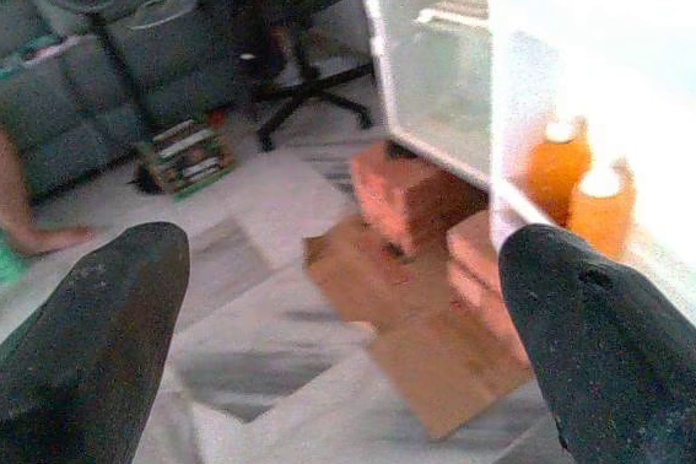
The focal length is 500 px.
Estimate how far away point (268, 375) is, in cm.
100.2
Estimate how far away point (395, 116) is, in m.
1.069
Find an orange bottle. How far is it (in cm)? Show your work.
Pixel: (561, 157)
Edges: (541, 206), (577, 118)
Size in the image = sqrt((577 - 541)^2 + (206 - 118)^2) = 95 px
Actual size ≈ 11.4 cm
Distance = focal length * actual size / size in the image = 500 * 11.4 / 95 = 60.0 cm
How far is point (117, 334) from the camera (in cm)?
6.5
